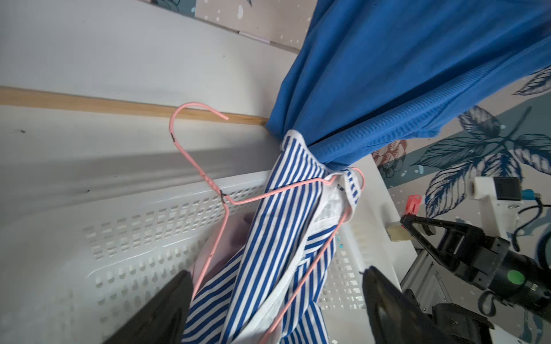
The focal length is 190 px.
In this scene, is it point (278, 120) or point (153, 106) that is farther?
point (278, 120)

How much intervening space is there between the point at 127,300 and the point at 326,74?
36.9cm

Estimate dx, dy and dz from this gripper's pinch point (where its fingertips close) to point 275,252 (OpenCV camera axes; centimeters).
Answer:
(0.2, 3.8, 12.1)

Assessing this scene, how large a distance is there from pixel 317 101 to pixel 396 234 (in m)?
0.454

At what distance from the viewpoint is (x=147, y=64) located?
1.066 ft

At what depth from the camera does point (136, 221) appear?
0.568 feet

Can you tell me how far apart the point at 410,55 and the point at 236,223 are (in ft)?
0.969

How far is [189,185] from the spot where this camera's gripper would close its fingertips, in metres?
0.128

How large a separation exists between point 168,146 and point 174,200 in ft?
0.481

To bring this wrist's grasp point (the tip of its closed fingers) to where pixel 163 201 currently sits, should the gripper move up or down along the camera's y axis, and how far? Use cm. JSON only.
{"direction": "up", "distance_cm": 2.2}

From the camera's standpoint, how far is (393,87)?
9.75 inches

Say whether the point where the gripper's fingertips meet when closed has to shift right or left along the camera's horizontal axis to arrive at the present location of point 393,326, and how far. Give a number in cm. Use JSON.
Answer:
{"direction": "right", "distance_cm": 4.1}

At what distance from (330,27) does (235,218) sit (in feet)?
0.967

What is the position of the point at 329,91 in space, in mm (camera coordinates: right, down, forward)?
(84, -110, 298)

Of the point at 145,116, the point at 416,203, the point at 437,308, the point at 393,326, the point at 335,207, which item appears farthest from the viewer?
the point at 437,308

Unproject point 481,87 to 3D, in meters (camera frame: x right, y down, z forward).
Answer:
(0.221, -0.080, 0.205)

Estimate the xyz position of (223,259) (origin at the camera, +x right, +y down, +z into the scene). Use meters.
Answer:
(-0.065, 0.108, 0.246)

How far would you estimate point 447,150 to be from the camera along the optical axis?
59.2cm

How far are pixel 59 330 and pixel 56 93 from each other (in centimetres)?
24.1

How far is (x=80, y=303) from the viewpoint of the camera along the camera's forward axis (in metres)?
0.183

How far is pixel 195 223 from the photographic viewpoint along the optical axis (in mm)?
248

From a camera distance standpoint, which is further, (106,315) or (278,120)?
(278,120)

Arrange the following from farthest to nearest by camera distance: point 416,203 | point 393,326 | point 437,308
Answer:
point 437,308, point 416,203, point 393,326

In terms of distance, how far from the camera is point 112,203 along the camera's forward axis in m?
0.151

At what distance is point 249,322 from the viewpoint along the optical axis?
190 millimetres

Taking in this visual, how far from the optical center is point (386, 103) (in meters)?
0.261
